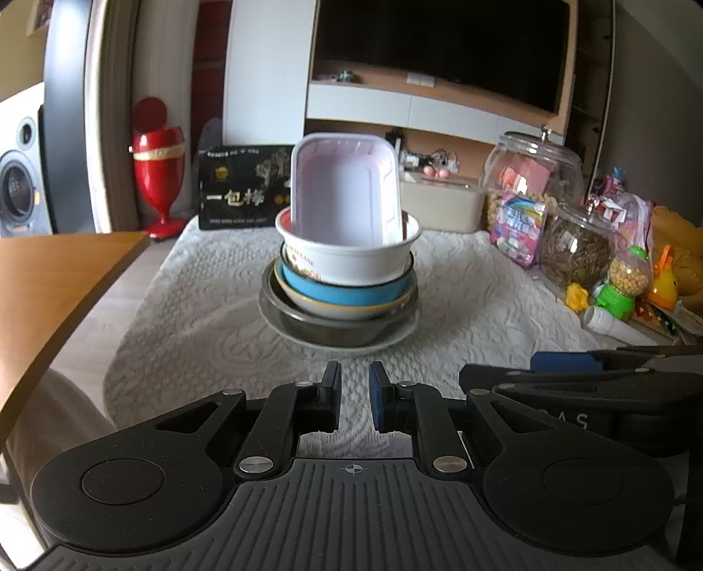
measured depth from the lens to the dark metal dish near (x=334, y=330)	12.0 inches.
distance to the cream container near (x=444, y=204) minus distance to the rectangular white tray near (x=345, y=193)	11.7 inches.
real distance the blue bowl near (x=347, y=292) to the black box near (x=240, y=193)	15.6 inches.
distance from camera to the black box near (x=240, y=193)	22.8 inches.
